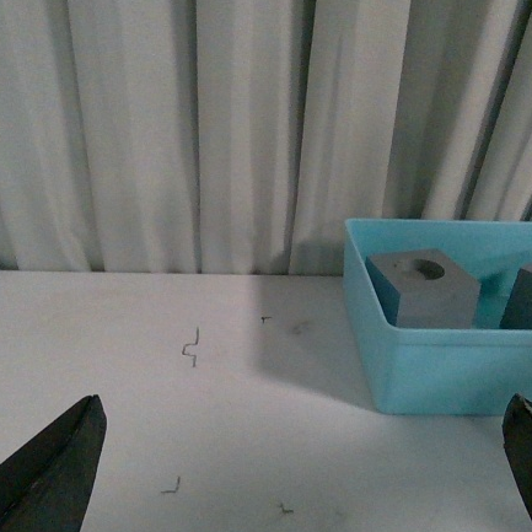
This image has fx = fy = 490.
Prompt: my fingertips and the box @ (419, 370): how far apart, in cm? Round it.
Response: 35 cm

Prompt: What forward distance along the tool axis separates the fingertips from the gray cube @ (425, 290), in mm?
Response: 346 mm

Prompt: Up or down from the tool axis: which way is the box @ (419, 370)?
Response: down

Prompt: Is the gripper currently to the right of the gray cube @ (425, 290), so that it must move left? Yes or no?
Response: no

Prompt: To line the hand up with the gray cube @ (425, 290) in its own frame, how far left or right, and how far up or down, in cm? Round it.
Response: right: 17 cm, down: 17 cm

